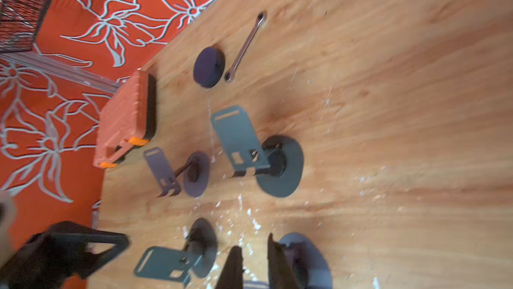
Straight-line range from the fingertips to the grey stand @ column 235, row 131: 19.2 centimetres.
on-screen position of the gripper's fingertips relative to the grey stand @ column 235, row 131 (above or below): Below.
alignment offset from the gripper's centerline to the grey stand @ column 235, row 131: Left: 2.6 centimetres, down: 4.5 centimetres.
